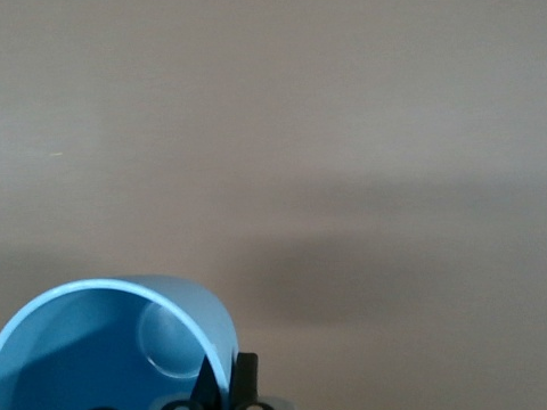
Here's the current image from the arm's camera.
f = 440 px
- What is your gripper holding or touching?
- A blue cup
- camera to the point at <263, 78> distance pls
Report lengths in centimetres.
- Approx. 36.6cm
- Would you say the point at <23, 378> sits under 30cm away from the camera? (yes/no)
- Yes
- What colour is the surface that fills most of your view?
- Greyish beige
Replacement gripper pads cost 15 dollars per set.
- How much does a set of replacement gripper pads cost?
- 15 dollars
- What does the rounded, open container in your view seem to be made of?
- It seems to be made of smooth plastic.
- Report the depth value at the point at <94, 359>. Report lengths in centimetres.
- Approx. 17.3cm
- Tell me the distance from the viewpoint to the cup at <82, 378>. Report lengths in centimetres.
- Approx. 16.5cm
